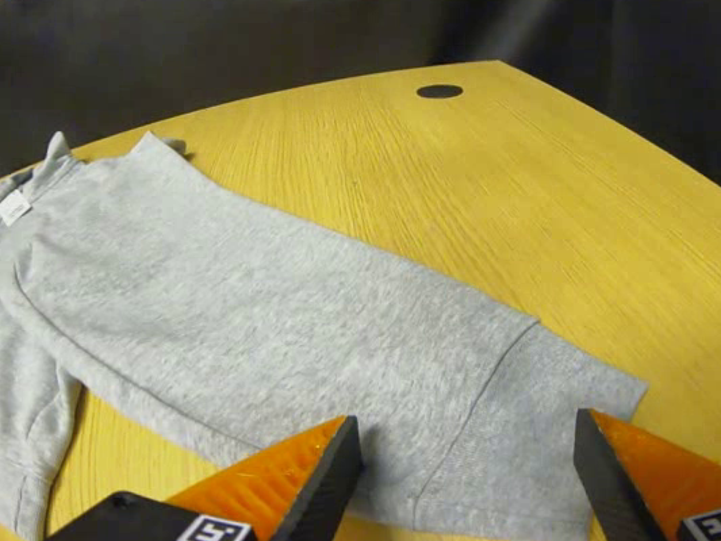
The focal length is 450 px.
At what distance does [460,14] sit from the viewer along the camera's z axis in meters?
0.566

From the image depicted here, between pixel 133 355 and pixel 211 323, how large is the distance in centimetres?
5.0

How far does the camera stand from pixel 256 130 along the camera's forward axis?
0.462m

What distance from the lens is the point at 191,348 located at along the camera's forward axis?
21.0 cm

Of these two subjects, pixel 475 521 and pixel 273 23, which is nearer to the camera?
pixel 475 521

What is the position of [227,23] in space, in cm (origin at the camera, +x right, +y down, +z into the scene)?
(-22.1, -39.2, 51.8)

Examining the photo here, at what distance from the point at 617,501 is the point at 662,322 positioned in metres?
0.130

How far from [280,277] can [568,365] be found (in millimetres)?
160

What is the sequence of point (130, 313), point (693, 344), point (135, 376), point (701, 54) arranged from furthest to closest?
1. point (701, 54)
2. point (130, 313)
3. point (135, 376)
4. point (693, 344)

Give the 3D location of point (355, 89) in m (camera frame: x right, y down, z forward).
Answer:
(-0.018, -0.279, 0.553)

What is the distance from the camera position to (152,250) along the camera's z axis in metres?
0.281

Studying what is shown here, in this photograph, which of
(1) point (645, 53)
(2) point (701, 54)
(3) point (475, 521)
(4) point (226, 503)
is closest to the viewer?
(4) point (226, 503)

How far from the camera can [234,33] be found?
53.1 cm

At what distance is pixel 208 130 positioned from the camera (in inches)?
19.75

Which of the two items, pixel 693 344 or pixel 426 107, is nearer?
pixel 693 344

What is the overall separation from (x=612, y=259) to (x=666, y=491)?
17.5 centimetres

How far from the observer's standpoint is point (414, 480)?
0.143 metres

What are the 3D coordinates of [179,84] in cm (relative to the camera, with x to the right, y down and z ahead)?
(-29.8, -30.7, 57.0)

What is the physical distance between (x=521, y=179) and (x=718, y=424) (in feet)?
0.775

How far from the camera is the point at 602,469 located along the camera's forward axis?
0.326 ft

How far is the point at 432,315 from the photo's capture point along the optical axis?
0.202 m

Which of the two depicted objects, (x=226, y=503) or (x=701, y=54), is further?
(x=701, y=54)

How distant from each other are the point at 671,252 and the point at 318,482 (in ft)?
0.768
